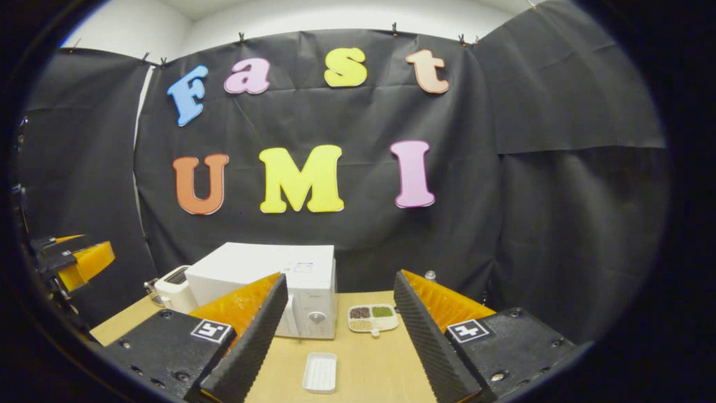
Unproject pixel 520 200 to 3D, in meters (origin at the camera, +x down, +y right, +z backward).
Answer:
(0.006, 0.703, -0.760)

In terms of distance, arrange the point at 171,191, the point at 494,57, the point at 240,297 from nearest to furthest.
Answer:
the point at 240,297
the point at 494,57
the point at 171,191

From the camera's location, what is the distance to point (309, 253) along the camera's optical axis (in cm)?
68.6

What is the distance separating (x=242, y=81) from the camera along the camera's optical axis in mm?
774

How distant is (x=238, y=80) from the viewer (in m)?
0.77

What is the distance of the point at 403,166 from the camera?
0.89 m

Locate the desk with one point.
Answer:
(366, 370)

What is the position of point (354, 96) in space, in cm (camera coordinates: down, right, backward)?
(-51.4, -0.6, -85.4)

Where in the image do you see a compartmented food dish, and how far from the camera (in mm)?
(372,317), 644 mm

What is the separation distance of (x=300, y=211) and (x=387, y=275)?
1.655ft

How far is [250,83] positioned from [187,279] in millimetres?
939

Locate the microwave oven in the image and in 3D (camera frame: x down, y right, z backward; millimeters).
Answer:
(312, 297), at (263, -104, -477)

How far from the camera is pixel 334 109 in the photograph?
863mm

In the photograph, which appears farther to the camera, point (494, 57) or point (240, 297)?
point (494, 57)

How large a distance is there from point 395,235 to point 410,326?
2.728 ft

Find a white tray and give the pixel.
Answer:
[320,372]

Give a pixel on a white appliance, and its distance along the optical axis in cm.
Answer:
[172,289], 39.0 cm

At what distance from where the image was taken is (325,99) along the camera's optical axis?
2.790 ft

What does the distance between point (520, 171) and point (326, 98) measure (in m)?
0.91

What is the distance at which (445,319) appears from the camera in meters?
0.09

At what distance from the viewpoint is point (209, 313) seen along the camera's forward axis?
7.8 centimetres

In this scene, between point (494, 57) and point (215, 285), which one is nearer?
point (215, 285)
